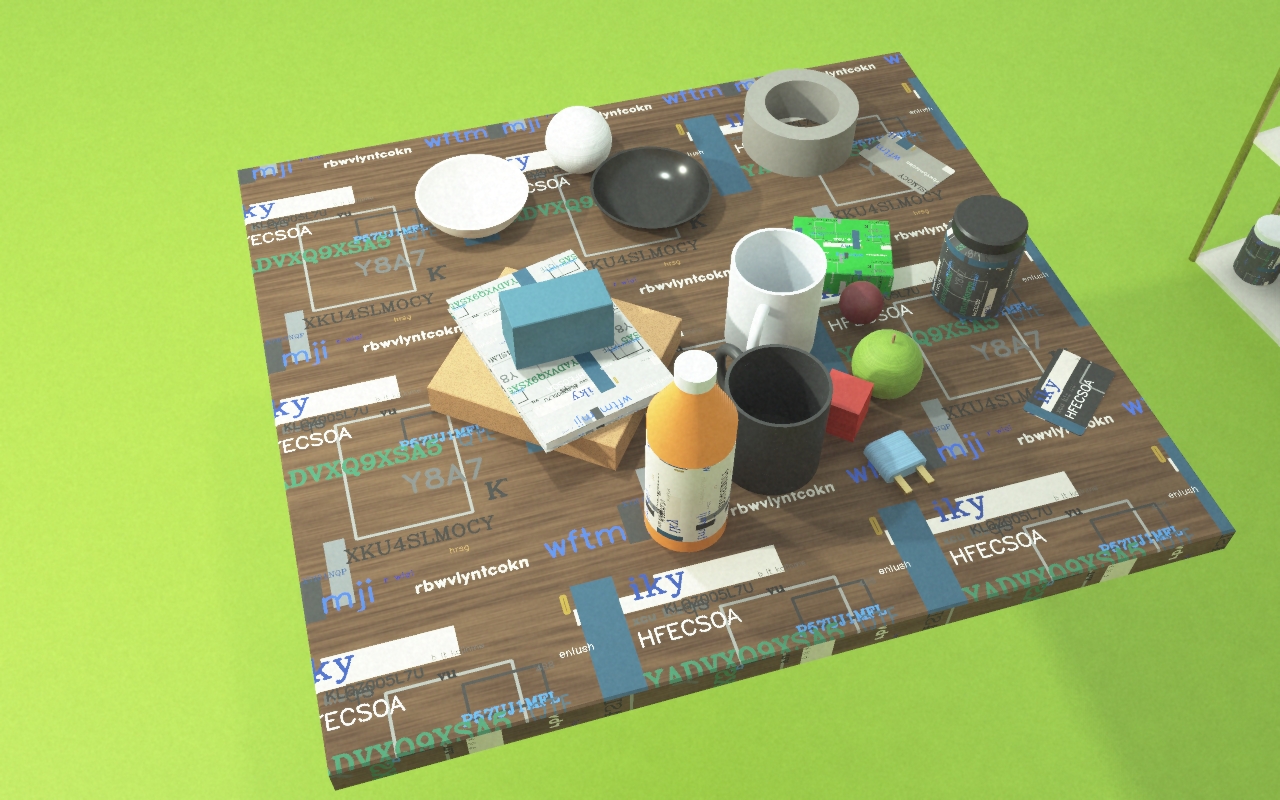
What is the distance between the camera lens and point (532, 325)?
3.414 feet

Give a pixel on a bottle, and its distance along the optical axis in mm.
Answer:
[689, 456], 919 mm

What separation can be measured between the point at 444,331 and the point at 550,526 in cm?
23.6

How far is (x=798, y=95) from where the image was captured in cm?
134.0

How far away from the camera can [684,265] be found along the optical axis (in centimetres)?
122.1

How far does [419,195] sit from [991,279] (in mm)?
540

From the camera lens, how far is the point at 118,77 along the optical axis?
2.514 m

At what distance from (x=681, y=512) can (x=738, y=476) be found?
0.305ft

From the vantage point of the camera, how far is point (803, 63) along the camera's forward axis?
2565mm

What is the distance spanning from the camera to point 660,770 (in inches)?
64.09

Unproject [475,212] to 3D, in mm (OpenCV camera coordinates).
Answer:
(-162, -185, 1259)

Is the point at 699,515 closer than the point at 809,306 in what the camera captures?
Yes

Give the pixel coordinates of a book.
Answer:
(566, 383)

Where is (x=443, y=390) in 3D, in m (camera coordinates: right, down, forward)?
(-0.166, -0.008, 1.079)

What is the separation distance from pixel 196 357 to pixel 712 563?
1.315 m

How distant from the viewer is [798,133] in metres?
1.271

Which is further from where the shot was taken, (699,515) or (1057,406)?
(1057,406)

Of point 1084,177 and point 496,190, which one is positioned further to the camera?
point 1084,177

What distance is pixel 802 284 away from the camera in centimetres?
115.0
